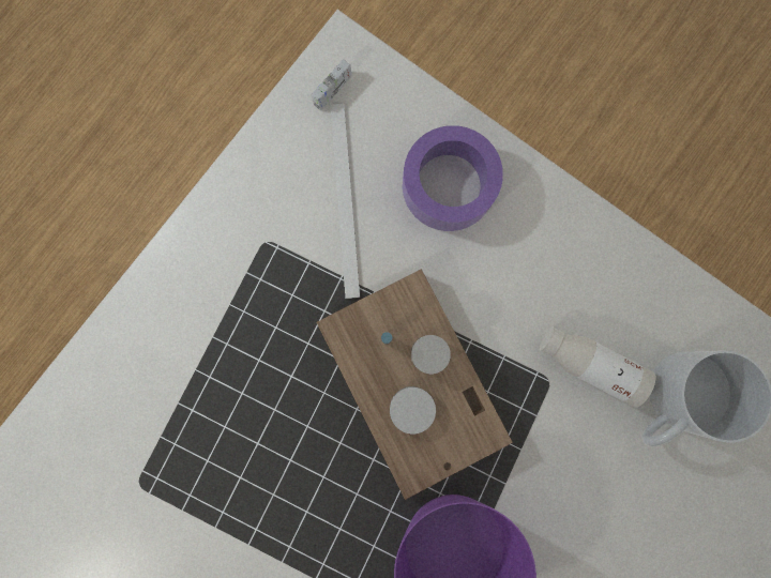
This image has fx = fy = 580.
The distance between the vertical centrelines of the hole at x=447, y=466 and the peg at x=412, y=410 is 7 cm.
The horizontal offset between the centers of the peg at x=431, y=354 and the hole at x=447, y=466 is 12 cm.
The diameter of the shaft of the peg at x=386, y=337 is 1 cm.
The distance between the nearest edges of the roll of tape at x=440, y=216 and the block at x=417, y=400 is 6 cm.
